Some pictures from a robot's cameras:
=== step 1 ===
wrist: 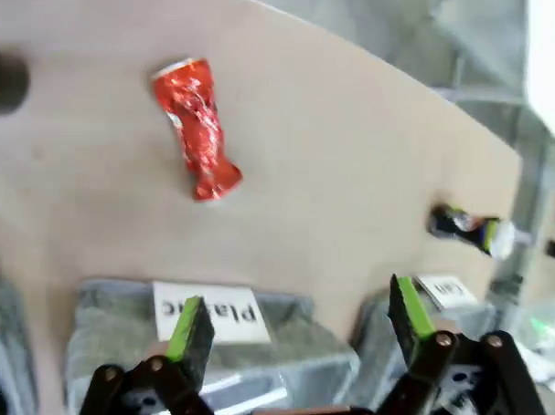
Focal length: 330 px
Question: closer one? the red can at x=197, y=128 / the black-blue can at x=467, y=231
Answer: The red can.

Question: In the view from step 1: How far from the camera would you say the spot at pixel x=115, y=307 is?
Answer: 27.5 centimetres.

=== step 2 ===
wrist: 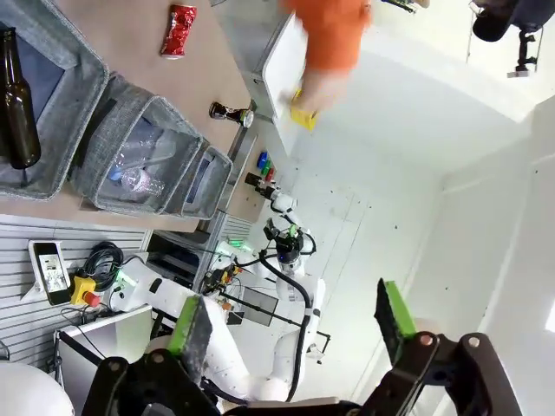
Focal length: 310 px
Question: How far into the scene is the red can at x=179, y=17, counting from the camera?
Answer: 54.7 centimetres.

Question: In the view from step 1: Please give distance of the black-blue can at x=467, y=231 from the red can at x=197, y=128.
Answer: 37.9 centimetres.

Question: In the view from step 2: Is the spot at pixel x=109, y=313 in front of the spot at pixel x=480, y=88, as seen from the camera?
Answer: Yes.

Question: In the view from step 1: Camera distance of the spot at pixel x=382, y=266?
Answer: 45.4 centimetres.

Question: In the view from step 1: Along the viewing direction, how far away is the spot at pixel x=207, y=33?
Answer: 28.0 centimetres.

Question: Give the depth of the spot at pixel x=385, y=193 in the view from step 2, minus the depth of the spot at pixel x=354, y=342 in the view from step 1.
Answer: 311.2 centimetres.

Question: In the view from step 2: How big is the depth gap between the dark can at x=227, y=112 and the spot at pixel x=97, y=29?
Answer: 54.0 centimetres.

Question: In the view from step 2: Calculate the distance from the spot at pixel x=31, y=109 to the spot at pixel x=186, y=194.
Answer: 52.9 centimetres.

